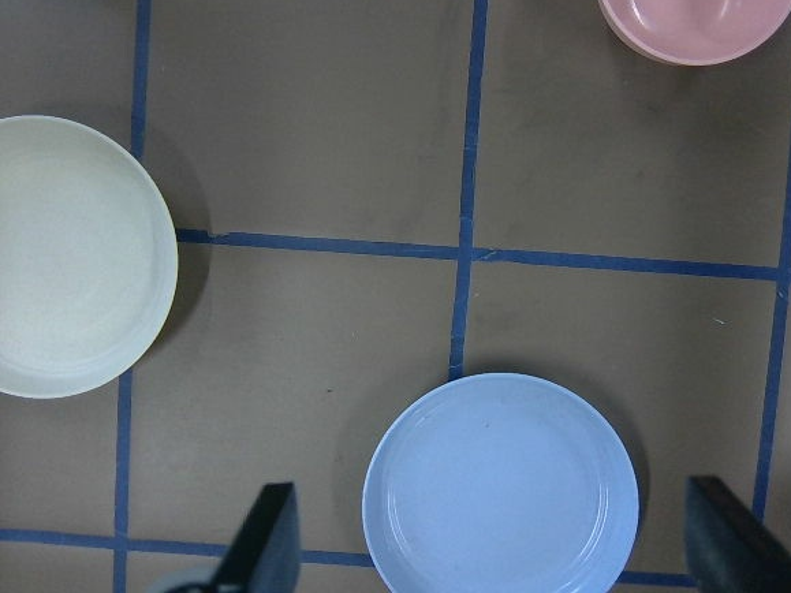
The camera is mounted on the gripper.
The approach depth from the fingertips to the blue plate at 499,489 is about 312 mm.
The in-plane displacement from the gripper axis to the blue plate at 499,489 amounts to 31 mm to the right and 146 mm down.
